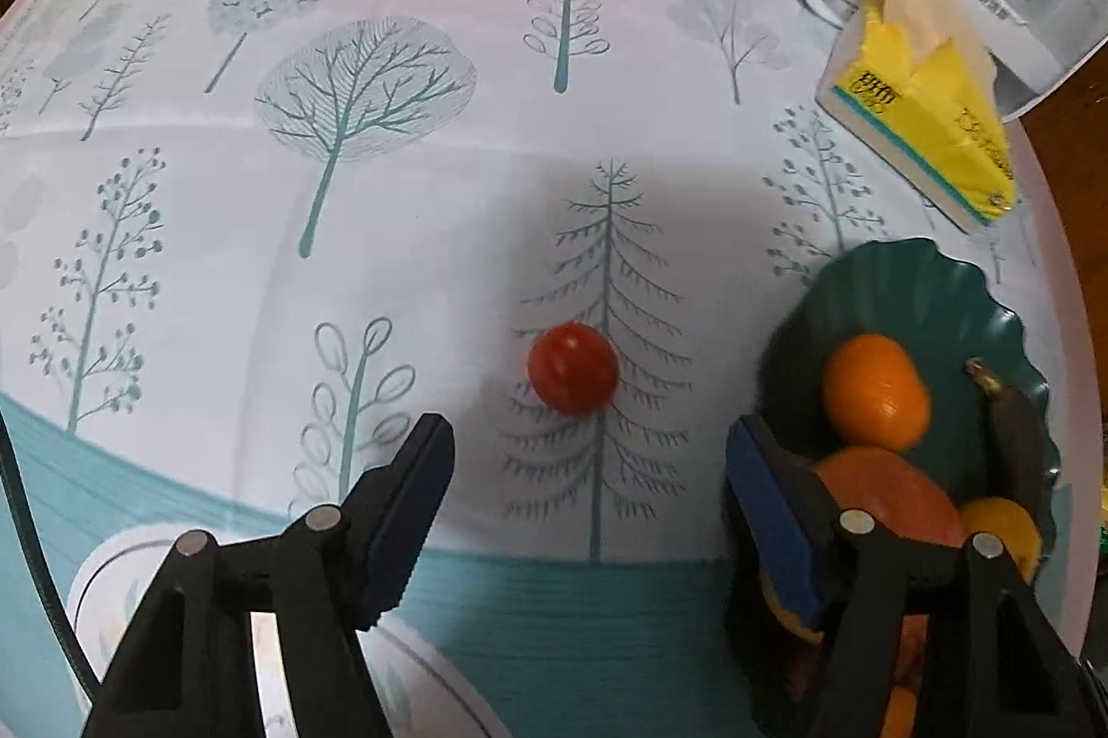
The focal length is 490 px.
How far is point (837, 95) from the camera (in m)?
0.226
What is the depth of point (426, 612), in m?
0.122
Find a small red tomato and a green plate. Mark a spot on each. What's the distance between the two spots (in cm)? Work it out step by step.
Small red tomato: at (573, 367), depth ~ 13.6 cm
Green plate: at (904, 277), depth ~ 18.4 cm
Gap across the image ~ 14.9 cm
Depth gap = 18.4 - 13.6 = 4.8 cm
Total distance = sqrt(gap across the image**2 + depth gap**2) = sqrt(14.9**2 + 4.8**2) = 15.7 cm
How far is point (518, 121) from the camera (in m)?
0.189
